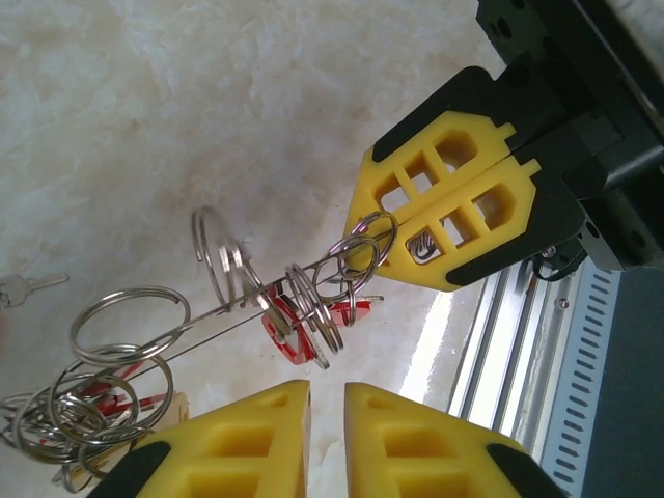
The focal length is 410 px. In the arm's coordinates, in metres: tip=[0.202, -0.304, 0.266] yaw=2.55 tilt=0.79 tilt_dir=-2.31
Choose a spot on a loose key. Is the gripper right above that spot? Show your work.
Loose key: pixel (26, 288)
Going straight down, the gripper lands at: (280, 391)
Gap right in the picture ~ -0.209 m
Gap up in the picture ~ 0.076 m
Picture right, in the arm's axes = (cos(yaw), sin(yaw)) = (cos(2.55), sin(2.55)) = (-0.830, 0.558)
Picture up, in the arm's axes = (-sin(yaw), cos(yaw)) = (-0.558, -0.830)
Move = gap right * picture right + gap up * picture up = -0.209 * (-0.830, 0.558) + 0.076 * (-0.558, -0.830) = (0.131, -0.180) m
Target = tip + move = (0.202, -0.304) + (0.131, -0.180) = (0.333, -0.484) m
Distance to move = sqrt(0.131**2 + (-0.180)**2) = 0.223 m
Lined up (within 0.02 m)? 0.223 >= 0.02, so no
